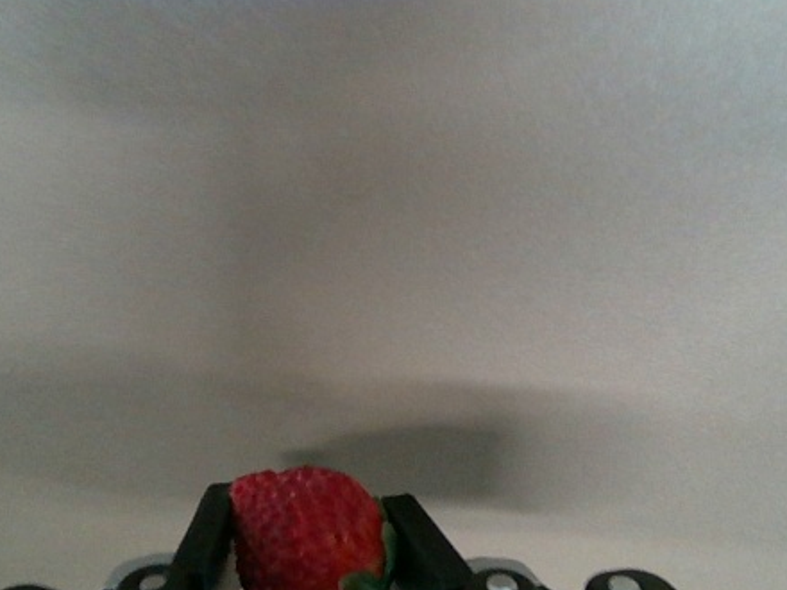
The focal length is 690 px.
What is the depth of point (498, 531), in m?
0.170
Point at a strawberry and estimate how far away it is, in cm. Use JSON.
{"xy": [313, 539], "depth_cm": 13.1}
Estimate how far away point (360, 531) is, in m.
0.133
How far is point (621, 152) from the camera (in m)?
0.125
